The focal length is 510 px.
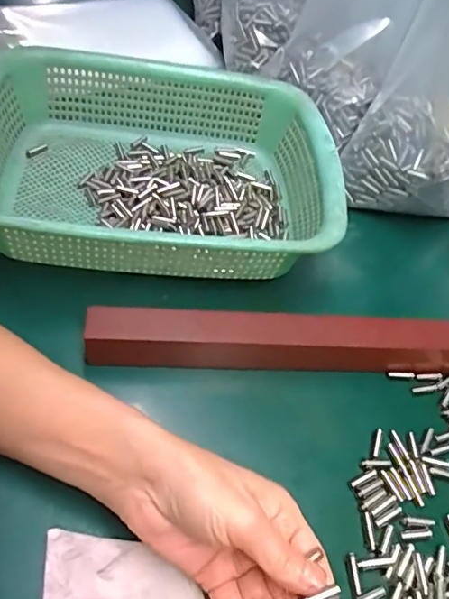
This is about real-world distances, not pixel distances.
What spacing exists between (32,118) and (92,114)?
57 mm

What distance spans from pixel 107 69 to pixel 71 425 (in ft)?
1.104

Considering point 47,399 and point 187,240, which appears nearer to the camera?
point 47,399

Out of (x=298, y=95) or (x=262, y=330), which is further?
(x=298, y=95)

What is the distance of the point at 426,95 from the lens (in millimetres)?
480

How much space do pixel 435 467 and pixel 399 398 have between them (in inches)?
2.09

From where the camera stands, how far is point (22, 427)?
0.280m

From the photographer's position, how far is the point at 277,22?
55.4 cm

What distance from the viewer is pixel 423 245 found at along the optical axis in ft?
1.729

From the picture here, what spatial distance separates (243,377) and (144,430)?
0.116m

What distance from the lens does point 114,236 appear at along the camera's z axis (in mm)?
338

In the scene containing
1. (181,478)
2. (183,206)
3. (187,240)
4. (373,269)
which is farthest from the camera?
(373,269)

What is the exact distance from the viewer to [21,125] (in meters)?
0.456

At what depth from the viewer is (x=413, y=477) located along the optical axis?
346 mm

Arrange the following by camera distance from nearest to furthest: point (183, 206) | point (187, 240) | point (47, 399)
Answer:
point (47, 399) < point (187, 240) < point (183, 206)

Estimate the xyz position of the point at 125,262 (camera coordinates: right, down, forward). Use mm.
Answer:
(-76, -29, 386)

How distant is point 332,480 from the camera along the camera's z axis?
342mm

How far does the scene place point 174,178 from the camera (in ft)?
1.495

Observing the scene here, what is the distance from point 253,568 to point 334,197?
26.2cm

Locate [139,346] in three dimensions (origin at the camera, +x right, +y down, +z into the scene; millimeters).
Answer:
(-57, 31, 342)

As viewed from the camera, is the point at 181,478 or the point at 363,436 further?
the point at 363,436

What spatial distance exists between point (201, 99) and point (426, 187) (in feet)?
0.750

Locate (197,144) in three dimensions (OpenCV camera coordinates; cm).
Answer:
(-2.7, -16.0, 51.0)
